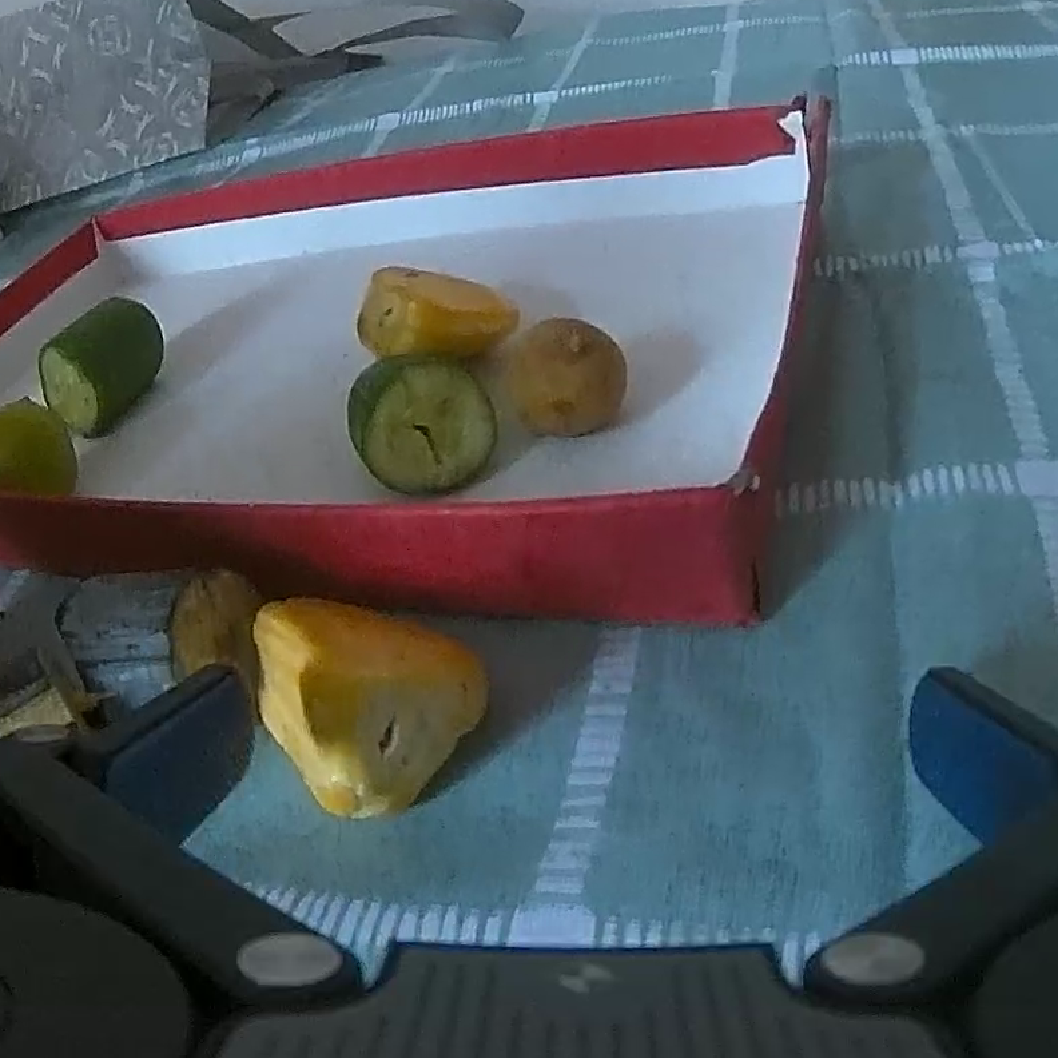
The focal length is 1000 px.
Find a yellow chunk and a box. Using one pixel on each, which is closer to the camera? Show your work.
Yellow chunk: pixel (413, 310), depth ~ 26.4 cm
Box: pixel (673, 233), depth ~ 32.2 cm
Comparison: 26.4 < 32.2
Closer to the camera: yellow chunk
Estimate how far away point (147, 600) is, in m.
0.182
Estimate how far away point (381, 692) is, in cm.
15.8
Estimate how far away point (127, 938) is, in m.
0.055
